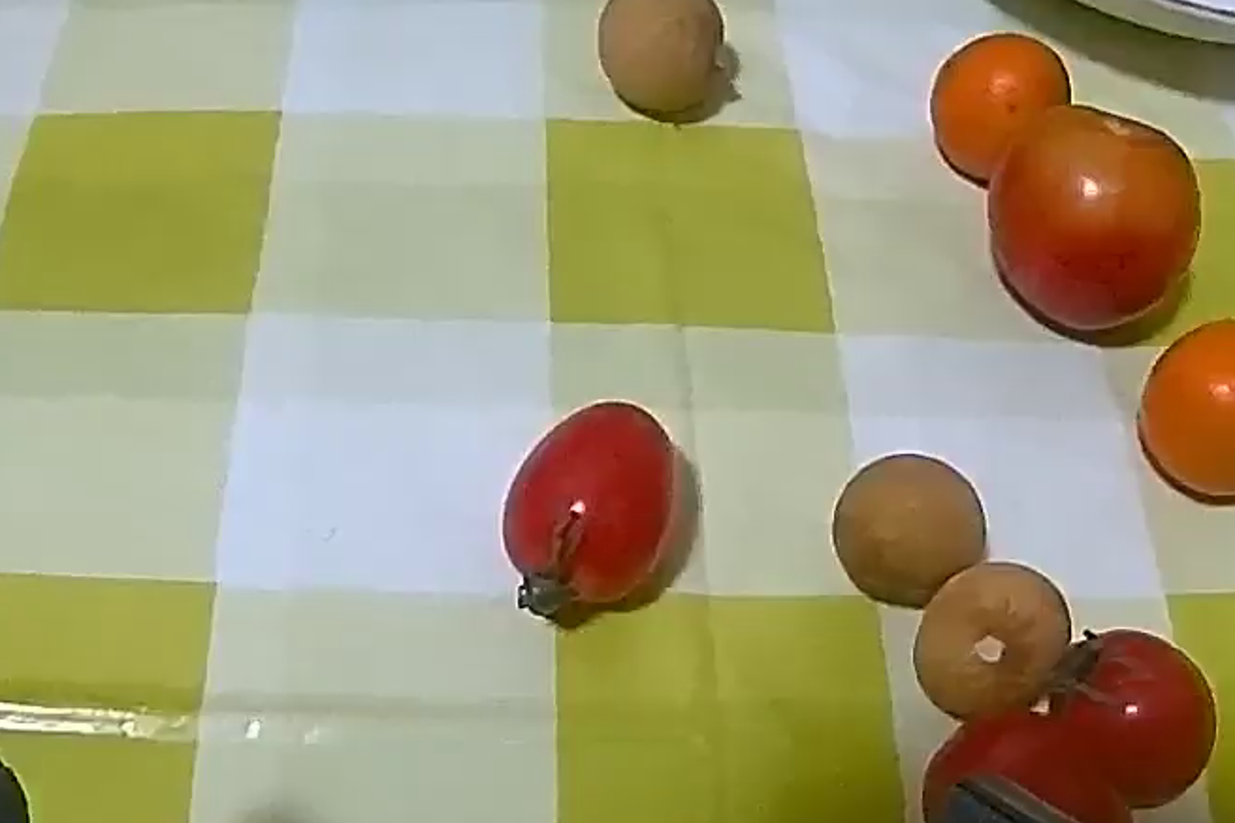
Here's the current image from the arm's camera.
**Question:** To get to the red cherry tomato at <592, 507>, must the large tomato at <1094, 209> move right or left in the picture?
**Answer:** left

**Question:** Quick one: the red cherry tomato at <592, 507> wider than 5 centimetres? Answer yes or no.
**Answer:** No

**Question:** In screen terms, is the red cherry tomato at <592, 507> up or down from the large tomato at <1094, 209>?
**Answer:** down

